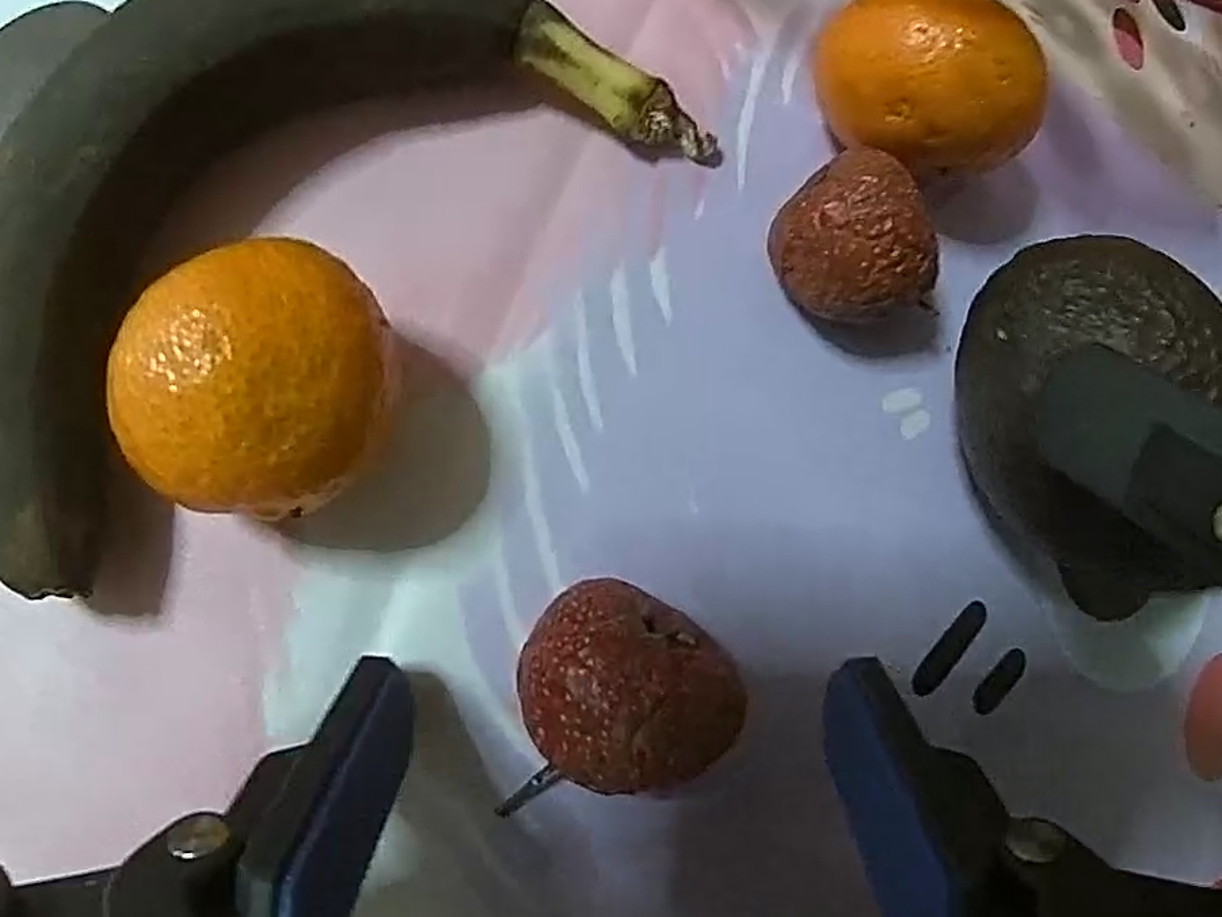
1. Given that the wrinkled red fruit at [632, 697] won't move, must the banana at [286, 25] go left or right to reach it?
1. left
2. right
2
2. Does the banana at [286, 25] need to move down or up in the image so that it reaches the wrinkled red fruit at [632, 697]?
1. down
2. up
1
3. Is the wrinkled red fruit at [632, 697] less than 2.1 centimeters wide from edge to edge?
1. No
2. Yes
1
